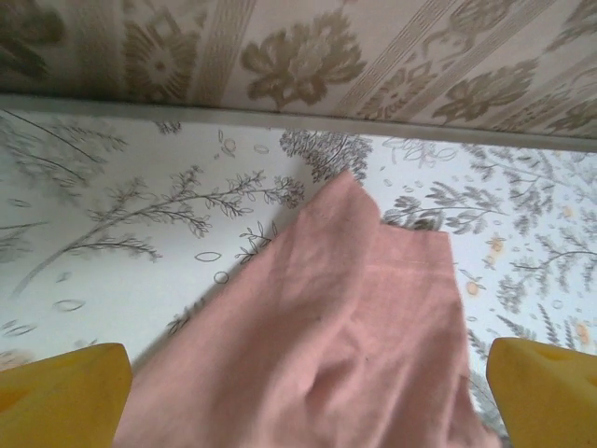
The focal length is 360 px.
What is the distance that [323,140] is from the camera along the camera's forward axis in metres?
0.211

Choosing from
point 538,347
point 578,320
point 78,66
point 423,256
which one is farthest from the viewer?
point 578,320

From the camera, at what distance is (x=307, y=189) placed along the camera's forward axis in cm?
19.7

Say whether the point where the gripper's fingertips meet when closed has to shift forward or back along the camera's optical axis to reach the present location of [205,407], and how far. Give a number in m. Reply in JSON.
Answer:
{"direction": "forward", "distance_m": 0.055}

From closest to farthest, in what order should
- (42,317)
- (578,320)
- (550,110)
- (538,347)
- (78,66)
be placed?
(538,347)
(42,317)
(78,66)
(578,320)
(550,110)

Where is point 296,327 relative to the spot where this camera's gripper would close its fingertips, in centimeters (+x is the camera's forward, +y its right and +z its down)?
(7.8, -0.4, 1.4)

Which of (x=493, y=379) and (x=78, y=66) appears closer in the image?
(x=493, y=379)

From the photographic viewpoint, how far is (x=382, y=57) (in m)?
0.194

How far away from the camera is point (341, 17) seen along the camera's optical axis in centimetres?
16.3

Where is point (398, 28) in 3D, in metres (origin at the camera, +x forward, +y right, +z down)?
(0.175, 0.047, -0.095)

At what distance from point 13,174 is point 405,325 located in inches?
7.70

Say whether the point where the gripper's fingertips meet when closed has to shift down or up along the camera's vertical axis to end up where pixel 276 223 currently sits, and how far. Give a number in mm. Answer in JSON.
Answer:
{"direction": "up", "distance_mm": 35}

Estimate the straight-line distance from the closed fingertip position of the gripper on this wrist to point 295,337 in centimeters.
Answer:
7.9

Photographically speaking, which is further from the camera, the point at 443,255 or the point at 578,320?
the point at 578,320

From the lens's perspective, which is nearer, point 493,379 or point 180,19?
point 493,379

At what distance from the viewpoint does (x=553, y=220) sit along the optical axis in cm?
28.2

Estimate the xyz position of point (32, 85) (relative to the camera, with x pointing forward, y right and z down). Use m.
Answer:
(0.168, -0.126, -0.065)

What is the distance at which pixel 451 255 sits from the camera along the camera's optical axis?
226 millimetres

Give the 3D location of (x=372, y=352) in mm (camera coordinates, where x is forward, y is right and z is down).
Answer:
(187, 37, 66)

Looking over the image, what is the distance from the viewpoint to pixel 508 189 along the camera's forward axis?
27.0cm

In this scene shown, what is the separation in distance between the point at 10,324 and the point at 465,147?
0.900 ft

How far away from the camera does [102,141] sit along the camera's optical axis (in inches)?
6.31

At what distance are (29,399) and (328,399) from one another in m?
0.133

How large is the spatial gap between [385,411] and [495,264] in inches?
4.98

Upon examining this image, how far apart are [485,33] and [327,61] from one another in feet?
0.277

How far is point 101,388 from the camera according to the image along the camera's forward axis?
0.269 ft

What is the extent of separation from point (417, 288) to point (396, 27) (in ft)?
0.454
